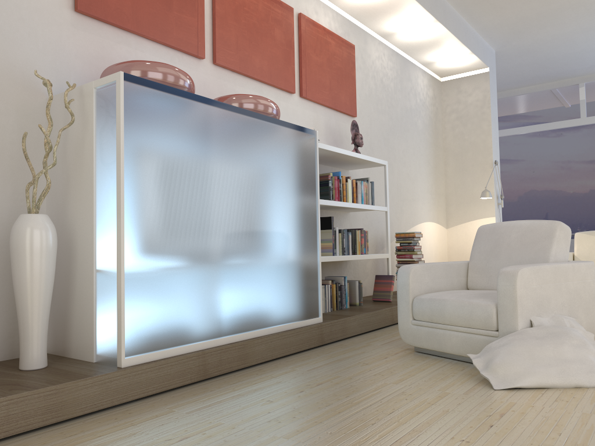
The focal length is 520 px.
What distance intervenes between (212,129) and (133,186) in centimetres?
65

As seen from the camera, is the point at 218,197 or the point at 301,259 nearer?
the point at 218,197

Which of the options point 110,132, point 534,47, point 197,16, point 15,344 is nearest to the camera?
point 110,132

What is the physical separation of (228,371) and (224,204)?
942 mm

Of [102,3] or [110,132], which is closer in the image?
[110,132]

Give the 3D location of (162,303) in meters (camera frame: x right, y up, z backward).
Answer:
(-0.67, -0.40, -2.58)

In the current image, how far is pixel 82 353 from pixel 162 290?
20.0 inches

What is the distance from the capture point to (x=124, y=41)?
10.7 feet

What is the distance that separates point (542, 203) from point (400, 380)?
42.1ft

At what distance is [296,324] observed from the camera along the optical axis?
136 inches

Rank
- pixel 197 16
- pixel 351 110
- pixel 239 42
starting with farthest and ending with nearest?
pixel 351 110 > pixel 239 42 > pixel 197 16

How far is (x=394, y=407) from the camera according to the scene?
2.23m

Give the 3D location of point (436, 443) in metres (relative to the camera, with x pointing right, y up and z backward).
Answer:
(0.49, -0.78, -1.82)

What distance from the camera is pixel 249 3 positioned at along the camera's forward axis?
4224 mm

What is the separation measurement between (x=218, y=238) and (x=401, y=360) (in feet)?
4.40

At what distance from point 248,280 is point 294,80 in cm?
230

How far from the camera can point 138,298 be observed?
8.10ft

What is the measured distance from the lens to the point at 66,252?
8.80ft

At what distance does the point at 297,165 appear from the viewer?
3566 mm

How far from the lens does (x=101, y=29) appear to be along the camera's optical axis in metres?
3.15

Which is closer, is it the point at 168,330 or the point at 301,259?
the point at 168,330

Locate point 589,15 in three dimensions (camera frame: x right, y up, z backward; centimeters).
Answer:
(372, 264, -656)

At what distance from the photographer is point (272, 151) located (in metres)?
3.35
